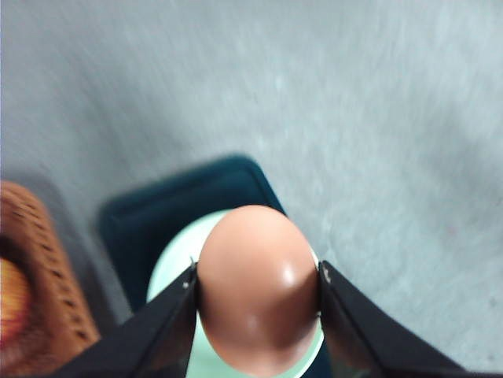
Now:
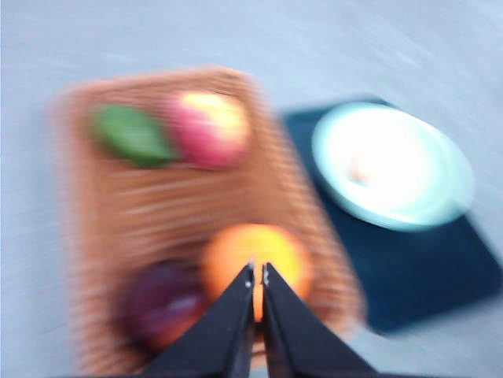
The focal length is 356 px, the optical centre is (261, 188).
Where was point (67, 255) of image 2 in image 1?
out of view
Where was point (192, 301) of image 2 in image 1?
out of view
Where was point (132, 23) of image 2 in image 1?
out of view
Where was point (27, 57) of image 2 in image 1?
out of view
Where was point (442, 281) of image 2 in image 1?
out of view
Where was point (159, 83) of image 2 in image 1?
out of view
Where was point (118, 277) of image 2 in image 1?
out of view
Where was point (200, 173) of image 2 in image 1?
out of view
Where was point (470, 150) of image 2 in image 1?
[340, 204]
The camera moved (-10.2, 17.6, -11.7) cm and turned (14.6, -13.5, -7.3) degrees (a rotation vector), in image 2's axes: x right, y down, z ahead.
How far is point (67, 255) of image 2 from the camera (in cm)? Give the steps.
In image 1: out of view, so can't triangulate
Estimated depth ≈ 33.3 cm
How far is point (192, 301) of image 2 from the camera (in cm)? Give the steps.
In image 1: out of view, so can't triangulate
Estimated depth ≈ 25.8 cm
